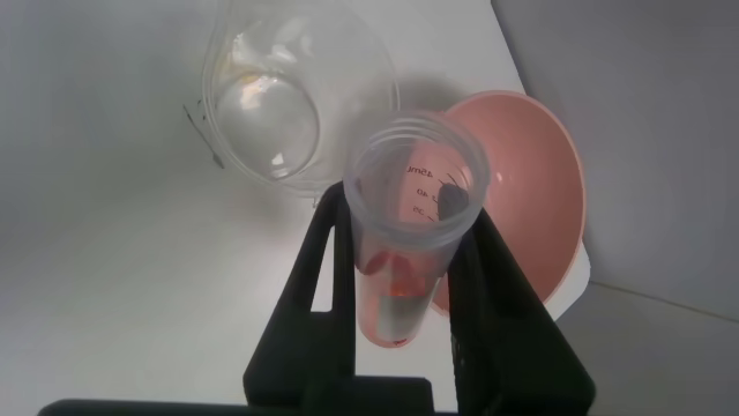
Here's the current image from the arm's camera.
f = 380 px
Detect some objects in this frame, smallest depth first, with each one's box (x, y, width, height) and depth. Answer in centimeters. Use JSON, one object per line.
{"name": "clear glass beaker", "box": [202, 0, 196, 198], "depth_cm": 24.6}
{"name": "pink bowl", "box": [447, 91, 138, 211], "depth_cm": 28.4}

